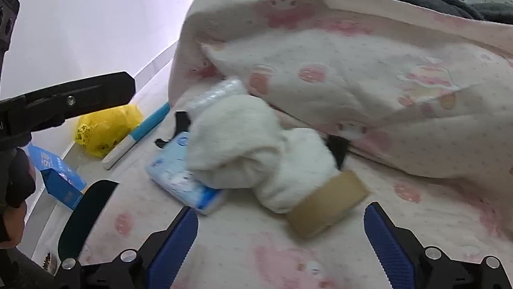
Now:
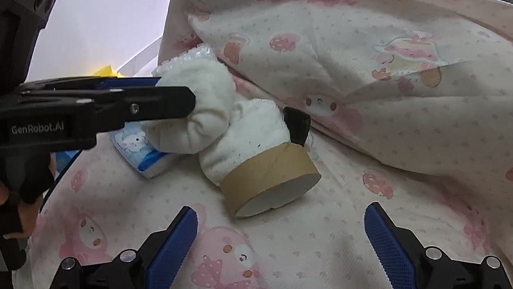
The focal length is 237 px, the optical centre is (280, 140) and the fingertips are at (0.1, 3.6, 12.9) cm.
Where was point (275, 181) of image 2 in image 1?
[343, 204]
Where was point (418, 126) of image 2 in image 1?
[439, 142]
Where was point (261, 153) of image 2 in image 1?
[322, 181]
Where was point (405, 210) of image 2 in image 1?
[432, 211]
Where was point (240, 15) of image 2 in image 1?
[256, 43]
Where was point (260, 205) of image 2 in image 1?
[325, 225]
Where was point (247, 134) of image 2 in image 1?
[301, 165]
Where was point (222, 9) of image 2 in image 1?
[236, 37]
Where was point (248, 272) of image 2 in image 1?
[323, 283]
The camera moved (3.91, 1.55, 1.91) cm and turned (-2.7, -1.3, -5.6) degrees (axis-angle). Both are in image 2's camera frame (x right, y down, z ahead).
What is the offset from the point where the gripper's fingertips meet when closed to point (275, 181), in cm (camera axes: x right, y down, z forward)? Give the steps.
Match in image 1: (343, 204)
Lens distortion: small
With the camera's turn undone = (343, 204) rotated by (2.7, 1.3, 5.6) degrees = (342, 199)
Shift in x = 342 - 275 = 67 px
Pixels from centre = 342 - 280 = 62 px
Depth = (focal length * move right - pixels from centre * move ahead) / shift = (237 * 3.91 - 62 * 1.91) / 67 = (926.67 - 118.42) / 67 = 808.25 / 67 = 12.1 cm
Right of the camera = (x - centre x) * depth / focal length = (275 - 280) * 12.1 / 237 = -0.3 cm
Down from the camera = (y - centre y) * depth / focal length = (181 - 140) * 12.1 / 237 = 2.1 cm
Offset = (right, down, depth) - fingertips = (-0.3, 2.1, 12.1) - (0.1, 3.6, 12.9) = (-0.4, -1.5, -0.8) cm
Between the fingers? maybe
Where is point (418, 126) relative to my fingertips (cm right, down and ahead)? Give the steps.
Match in image 1: (439, 142)
Lens distortion: too large to triangulate
Depth by eye ≈ 13.4 cm
Right of the camera ≈ 9.0 cm
Down from the camera ≈ -0.9 cm
Offset = (right, down, depth) - fingertips = (9.0, -0.9, 13.4) - (0.1, 3.6, 12.9) = (8.9, -4.5, 0.5) cm
Between the fingers? no
